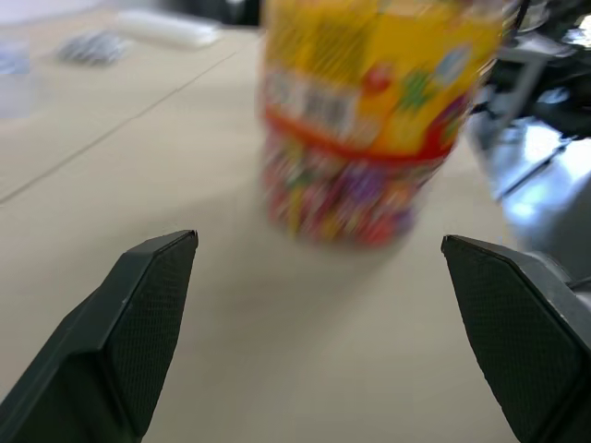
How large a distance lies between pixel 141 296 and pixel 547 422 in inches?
2.92

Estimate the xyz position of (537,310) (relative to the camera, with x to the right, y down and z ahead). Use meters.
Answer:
(0.043, 0.015, 0.064)

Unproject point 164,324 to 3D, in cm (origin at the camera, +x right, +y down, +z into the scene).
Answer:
(-2.8, 2.2, 7.8)

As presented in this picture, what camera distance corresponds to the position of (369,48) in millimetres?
176

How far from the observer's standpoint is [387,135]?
20.1cm

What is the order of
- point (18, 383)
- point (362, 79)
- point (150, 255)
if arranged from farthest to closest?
1. point (362, 79)
2. point (150, 255)
3. point (18, 383)

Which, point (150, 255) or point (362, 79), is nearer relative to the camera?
point (150, 255)

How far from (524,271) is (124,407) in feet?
0.253

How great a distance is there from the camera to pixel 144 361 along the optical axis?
68 mm

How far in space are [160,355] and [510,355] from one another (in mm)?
70

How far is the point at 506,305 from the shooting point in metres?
0.072

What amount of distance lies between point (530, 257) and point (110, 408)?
0.275 ft

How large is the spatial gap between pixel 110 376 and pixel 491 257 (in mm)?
77

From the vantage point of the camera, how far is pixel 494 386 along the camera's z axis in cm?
7.6

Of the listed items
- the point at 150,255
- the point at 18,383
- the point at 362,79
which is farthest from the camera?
the point at 362,79

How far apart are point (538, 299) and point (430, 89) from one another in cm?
14.9

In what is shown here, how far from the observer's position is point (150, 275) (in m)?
0.070

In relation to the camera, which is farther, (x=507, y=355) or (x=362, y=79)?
(x=362, y=79)

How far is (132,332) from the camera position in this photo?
6.3cm

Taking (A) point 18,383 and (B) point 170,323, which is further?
(B) point 170,323

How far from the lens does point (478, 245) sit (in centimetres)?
8.5

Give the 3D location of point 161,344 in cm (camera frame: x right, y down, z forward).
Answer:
(-2.8, 2.5, 7.6)

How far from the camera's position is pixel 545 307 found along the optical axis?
0.205 feet
